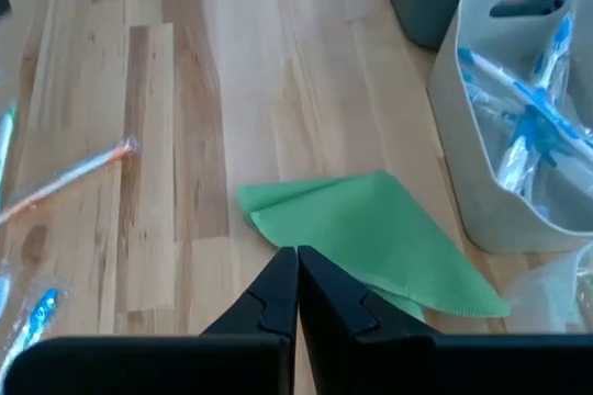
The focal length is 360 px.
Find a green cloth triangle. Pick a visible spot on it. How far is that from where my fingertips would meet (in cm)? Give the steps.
Where the fingertips would meet: at (301, 257), depth ≈ 10.9 cm
Green cloth triangle: at (356, 217), depth ≈ 26.9 cm
Forward = object depth - fingertip depth = 26.9 - 10.9 = 16.0 cm
Right of the fingertips ≈ 5.7 cm
Down from the fingertips ≈ -0.3 cm
Distance = √(forward² + right² + down²) = √(16.0² + 5.7² + (-0.3)²) = 17.0 cm
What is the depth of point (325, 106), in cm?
31.9
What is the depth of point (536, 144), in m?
0.258
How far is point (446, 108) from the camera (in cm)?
29.1
